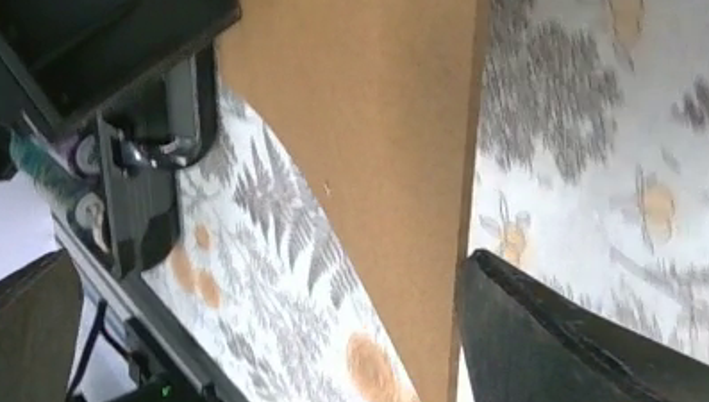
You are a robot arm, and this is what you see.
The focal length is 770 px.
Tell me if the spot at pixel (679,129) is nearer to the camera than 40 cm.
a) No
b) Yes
b
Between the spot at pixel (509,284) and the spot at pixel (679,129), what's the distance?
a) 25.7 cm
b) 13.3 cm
b
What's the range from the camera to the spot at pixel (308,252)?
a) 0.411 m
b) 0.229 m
a
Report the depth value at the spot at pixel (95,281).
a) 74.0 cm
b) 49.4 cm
a
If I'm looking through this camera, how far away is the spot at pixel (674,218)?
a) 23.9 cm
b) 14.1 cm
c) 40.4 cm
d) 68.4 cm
a
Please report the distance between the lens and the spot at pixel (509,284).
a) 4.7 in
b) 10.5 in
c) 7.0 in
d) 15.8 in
a
